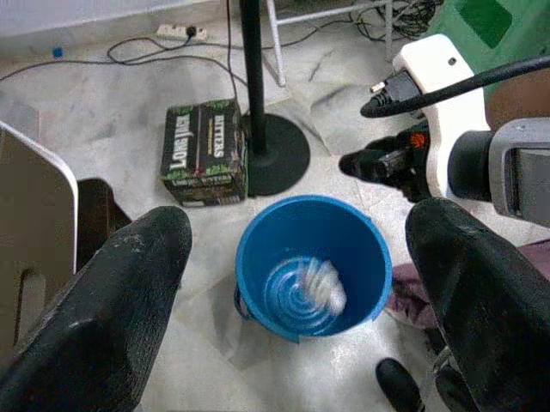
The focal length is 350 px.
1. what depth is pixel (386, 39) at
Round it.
Pixel (386, 39) has a depth from the camera of 46 in.
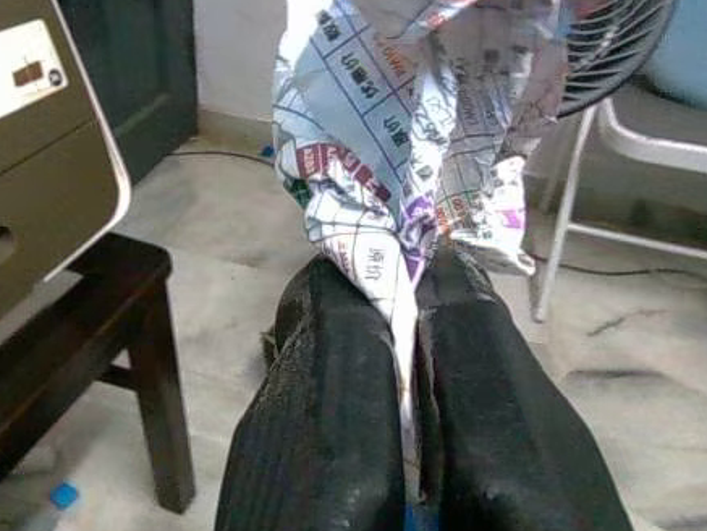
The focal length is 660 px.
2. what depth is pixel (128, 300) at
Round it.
Pixel (128, 300) has a depth from the camera of 24 in.
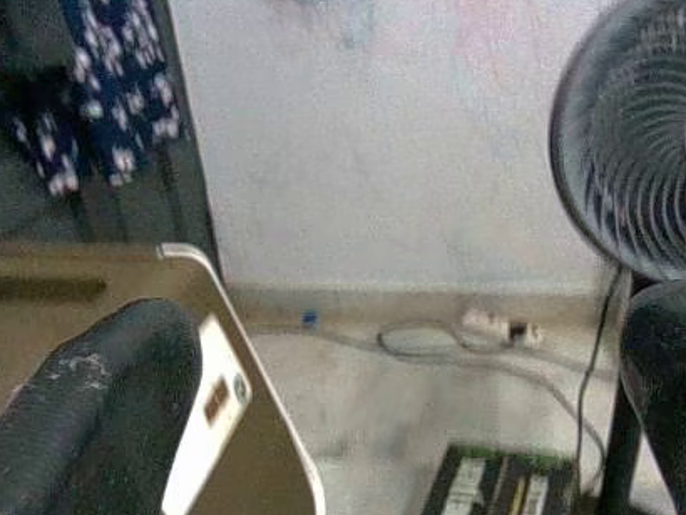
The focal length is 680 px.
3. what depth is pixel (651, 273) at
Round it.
Pixel (651, 273) has a depth from the camera of 22 in.
